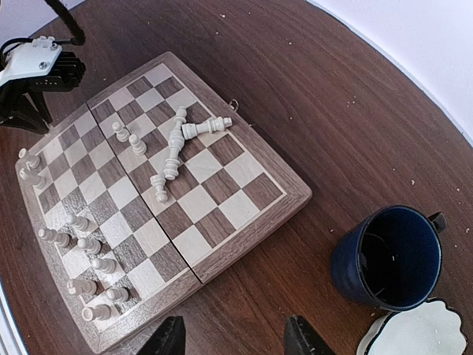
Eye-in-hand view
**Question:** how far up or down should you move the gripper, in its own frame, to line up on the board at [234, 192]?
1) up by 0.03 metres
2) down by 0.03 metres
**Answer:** 2) down by 0.03 metres

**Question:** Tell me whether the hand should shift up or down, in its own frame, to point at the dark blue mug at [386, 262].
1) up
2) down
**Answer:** 2) down

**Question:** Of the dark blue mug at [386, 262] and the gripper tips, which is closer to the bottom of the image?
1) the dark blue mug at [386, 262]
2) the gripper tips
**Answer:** 2) the gripper tips

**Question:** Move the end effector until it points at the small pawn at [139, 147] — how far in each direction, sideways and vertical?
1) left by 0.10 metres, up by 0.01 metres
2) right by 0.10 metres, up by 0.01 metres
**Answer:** 1) left by 0.10 metres, up by 0.01 metres

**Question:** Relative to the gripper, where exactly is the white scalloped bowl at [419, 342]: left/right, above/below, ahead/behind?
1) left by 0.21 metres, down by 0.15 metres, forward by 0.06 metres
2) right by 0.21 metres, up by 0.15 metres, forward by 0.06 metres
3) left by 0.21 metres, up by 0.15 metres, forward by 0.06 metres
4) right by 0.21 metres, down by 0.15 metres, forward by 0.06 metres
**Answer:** 4) right by 0.21 metres, down by 0.15 metres, forward by 0.06 metres

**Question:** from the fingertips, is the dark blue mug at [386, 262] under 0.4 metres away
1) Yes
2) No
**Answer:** 1) Yes

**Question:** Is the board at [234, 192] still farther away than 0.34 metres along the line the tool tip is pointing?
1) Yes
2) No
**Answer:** 2) No

